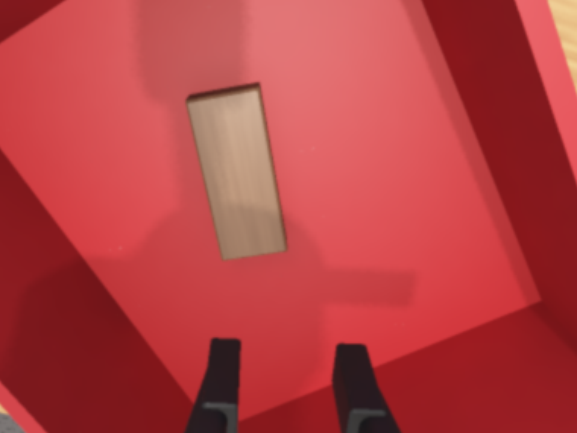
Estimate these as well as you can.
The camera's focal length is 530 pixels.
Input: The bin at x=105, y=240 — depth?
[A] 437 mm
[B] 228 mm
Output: [B] 228 mm
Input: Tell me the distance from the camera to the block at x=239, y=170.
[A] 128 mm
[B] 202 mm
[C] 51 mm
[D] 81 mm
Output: [B] 202 mm
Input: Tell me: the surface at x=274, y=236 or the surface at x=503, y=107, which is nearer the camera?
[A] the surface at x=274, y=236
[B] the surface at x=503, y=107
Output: [B] the surface at x=503, y=107
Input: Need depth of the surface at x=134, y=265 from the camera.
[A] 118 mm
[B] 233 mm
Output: [B] 233 mm
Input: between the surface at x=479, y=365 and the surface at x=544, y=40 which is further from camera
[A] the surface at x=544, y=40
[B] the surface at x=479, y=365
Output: [B] the surface at x=479, y=365
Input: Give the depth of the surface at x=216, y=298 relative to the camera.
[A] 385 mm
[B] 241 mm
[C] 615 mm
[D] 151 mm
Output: [B] 241 mm
